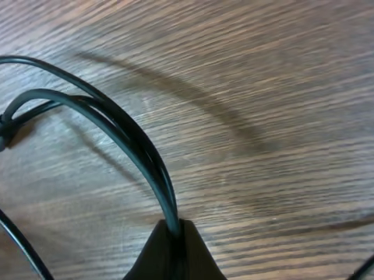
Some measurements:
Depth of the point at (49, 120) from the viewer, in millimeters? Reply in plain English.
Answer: The point at (49, 120) is at a depth of 142 millimeters.
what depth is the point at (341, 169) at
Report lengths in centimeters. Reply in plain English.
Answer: The z-distance from the camera to the point at (341, 169) is 11.3 centimeters.
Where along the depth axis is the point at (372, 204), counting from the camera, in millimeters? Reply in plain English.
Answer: The depth of the point at (372, 204) is 113 millimeters.
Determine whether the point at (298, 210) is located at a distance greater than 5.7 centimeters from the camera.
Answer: yes
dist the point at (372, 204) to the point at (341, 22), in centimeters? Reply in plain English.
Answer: Going straight from the point at (372, 204) to the point at (341, 22) covers 7.8 centimeters.
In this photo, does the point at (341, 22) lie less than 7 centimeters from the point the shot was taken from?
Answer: no
